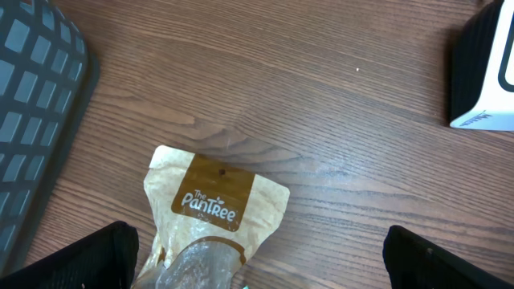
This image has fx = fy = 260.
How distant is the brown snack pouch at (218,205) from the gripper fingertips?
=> 16.3 cm
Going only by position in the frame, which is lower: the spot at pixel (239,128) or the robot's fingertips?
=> the robot's fingertips
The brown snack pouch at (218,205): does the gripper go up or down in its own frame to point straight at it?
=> down
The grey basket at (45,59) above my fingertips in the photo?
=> yes
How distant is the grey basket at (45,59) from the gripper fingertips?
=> 25.4 cm
